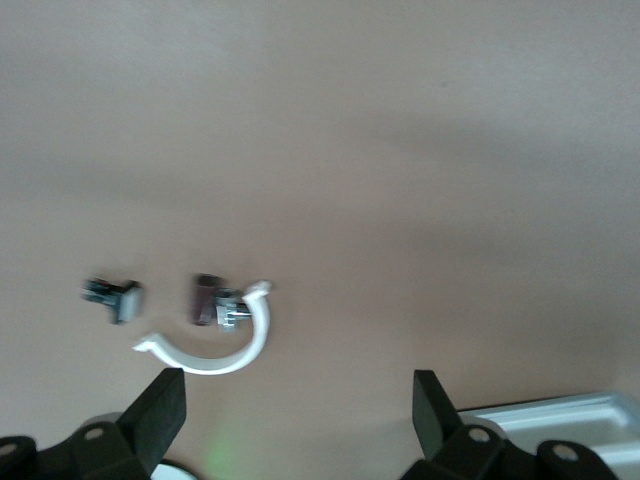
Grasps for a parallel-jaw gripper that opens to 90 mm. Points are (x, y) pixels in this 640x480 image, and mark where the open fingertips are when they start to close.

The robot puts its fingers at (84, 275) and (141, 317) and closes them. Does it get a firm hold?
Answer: Yes

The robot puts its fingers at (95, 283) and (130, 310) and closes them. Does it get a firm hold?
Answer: No

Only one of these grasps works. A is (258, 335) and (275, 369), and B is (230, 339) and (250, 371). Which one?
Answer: B

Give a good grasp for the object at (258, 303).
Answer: [[233, 344], [248, 367]]

